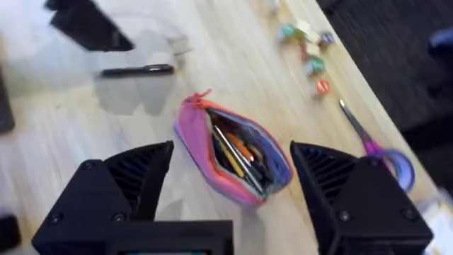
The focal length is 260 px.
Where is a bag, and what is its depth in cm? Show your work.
Pixel: (222, 137)
Edges: (182, 102), (273, 193)
Apparent size = √((273 - 182)² + (193 - 102)²) = 129 px
Physical size ≈ 22.0 cm
Distance = focal length · physical size / apparent size = 260 · 22.0 / 129 = 44.3 cm
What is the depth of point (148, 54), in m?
0.516
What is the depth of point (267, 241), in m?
0.446
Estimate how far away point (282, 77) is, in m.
0.569
